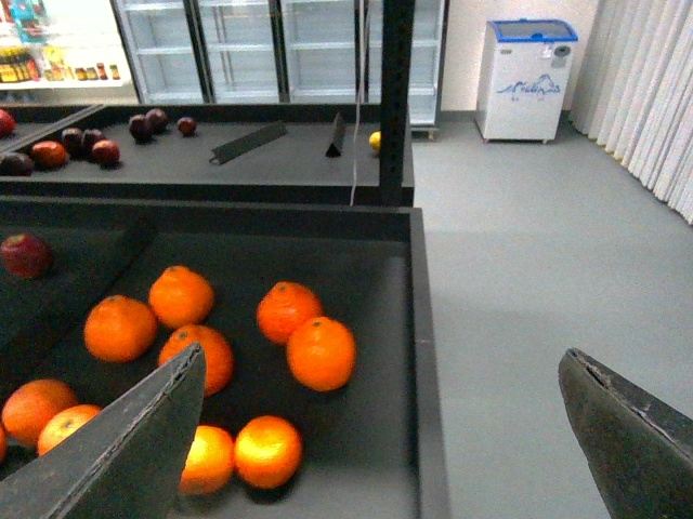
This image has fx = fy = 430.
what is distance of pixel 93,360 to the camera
about 63cm

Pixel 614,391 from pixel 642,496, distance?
about 2cm

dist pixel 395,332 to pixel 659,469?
about 59cm

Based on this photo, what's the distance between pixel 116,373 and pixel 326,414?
about 31cm

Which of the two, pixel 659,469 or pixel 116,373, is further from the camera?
pixel 116,373

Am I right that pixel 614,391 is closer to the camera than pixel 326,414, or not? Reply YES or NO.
YES

